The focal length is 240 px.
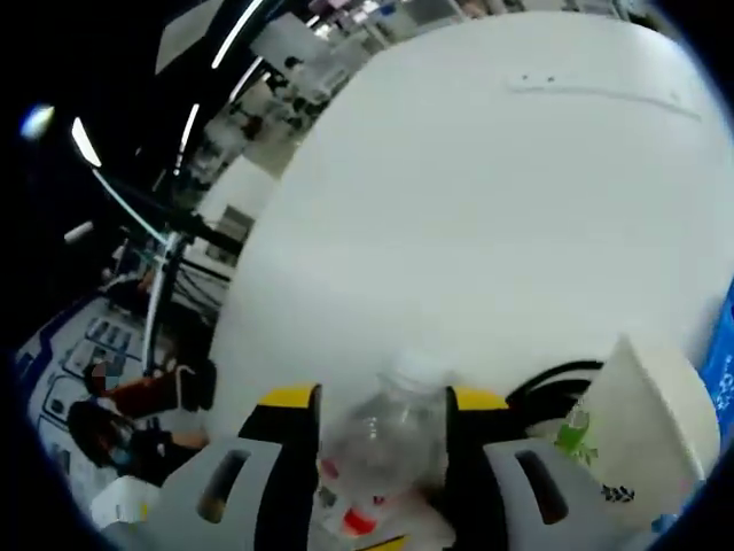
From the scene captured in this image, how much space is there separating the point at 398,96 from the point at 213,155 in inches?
188.66

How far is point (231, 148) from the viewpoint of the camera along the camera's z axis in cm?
350.8

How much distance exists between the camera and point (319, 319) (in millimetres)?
219

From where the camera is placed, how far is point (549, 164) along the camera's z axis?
0.451 ft

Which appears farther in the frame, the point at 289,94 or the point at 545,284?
the point at 289,94

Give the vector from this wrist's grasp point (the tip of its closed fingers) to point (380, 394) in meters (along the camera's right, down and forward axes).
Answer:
(-0.010, 0.023, 0.027)

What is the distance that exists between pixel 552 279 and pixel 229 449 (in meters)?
0.172

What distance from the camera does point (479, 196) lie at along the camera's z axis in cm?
16.7

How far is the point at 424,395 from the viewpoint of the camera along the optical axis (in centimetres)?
13.6

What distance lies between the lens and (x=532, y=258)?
129 mm

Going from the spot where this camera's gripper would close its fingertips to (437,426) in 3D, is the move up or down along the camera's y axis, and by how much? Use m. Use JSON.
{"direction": "down", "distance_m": 0.033}

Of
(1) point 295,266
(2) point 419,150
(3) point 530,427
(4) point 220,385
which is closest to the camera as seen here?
(3) point 530,427

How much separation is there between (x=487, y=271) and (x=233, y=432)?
36.8 centimetres

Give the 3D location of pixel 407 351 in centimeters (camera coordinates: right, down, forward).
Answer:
(1.9, 4.8, 15.6)

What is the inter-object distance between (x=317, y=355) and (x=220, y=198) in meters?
1.810

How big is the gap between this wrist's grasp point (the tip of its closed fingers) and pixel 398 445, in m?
0.053

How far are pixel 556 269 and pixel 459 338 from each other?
75 mm

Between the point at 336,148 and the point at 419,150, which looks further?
the point at 336,148

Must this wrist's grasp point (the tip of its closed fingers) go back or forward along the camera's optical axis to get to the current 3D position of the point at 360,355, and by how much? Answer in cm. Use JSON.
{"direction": "forward", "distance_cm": 5.0}

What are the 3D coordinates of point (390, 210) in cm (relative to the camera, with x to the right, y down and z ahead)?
(1.1, -6.4, 21.9)

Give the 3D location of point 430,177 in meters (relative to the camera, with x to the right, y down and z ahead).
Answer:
(0.048, -0.094, 0.205)

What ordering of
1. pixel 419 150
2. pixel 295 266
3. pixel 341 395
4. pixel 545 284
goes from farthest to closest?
pixel 295 266 > pixel 419 150 > pixel 341 395 > pixel 545 284

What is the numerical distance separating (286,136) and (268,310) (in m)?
4.146

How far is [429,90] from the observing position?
0.274 meters

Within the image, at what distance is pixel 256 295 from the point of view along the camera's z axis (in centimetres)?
32.0

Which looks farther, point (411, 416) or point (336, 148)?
point (336, 148)

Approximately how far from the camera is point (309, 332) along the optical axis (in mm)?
222
